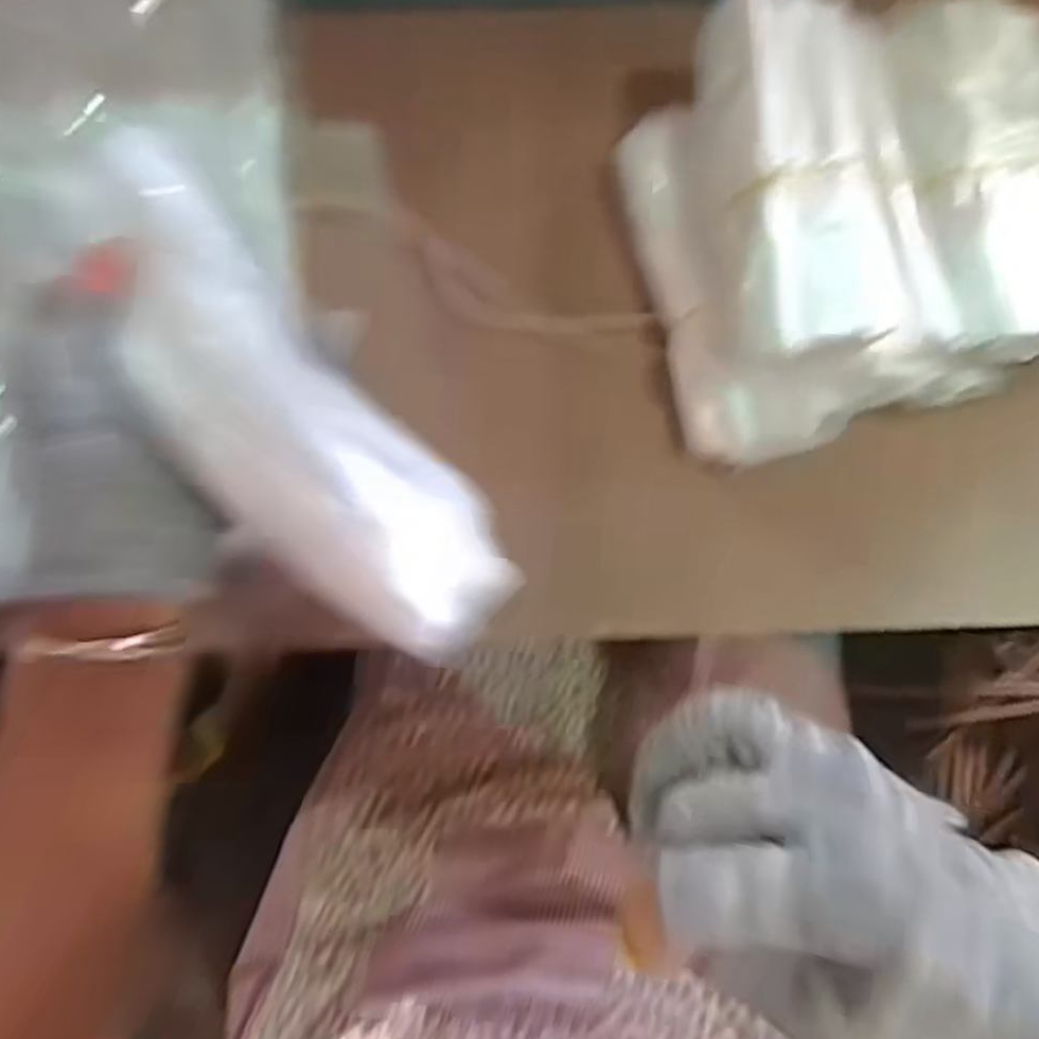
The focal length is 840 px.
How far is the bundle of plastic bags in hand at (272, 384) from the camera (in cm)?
28.5
